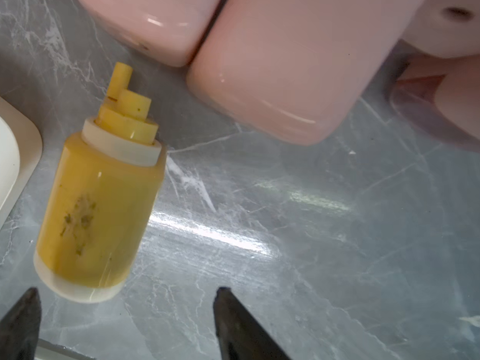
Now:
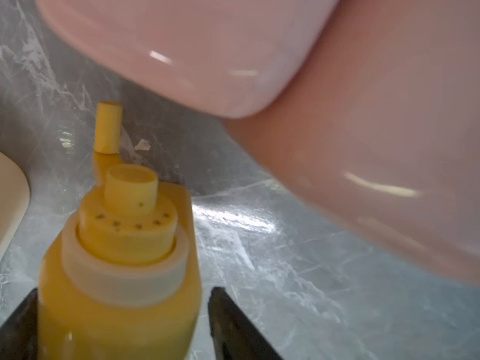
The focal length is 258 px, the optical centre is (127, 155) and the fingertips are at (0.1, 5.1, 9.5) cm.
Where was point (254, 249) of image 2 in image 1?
[215, 194]
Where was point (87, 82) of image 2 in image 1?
[92, 60]
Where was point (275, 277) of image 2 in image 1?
[231, 217]
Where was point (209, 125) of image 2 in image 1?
[180, 94]
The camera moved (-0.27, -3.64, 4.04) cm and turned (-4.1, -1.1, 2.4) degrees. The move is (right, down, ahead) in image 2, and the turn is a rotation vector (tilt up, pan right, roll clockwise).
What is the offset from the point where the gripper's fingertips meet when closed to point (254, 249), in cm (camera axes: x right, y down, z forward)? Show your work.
Same point in image 1: (215, 194)
Lens distortion: small
Corrected for the turn = (215, 194) rotated by (4.1, 1.1, -2.4) degrees = (221, 172)
Parallax in y = 172 - 249 = -77 px
Pixels from centre = 172 - 155 = 17 px
Depth = (focal length * move down - pixels from centre * move ahead) / parallax = (258 * (-3.64) - 17 * 4.04) / (-77) = (-939.12 - 68.68) / (-77) = -1007.8 / (-77) = 13.1 cm
Right of the camera ≈ 6.5 cm
Down from the camera ≈ 4.5 cm
Offset = (right, down, depth) - fingertips = (6.5, 4.5, 13.1) - (0.1, 5.1, 9.5) = (6.4, -0.6, 3.6) cm
Between the fingers? no
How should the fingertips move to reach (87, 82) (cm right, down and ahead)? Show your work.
Same point in image 1: (92, 60)
Lens distortion: small, but non-square pixels can throw off triangulation
Depth by eye ≈ 12.8 cm
Right of the camera ≈ -2.0 cm
Down from the camera ≈ -3.3 cm
Offset = (right, down, depth) - fingertips = (-2.0, -3.3, 12.8) - (0.1, 5.1, 9.5) = (-2.1, -8.4, 3.3) cm
Between the fingers? no
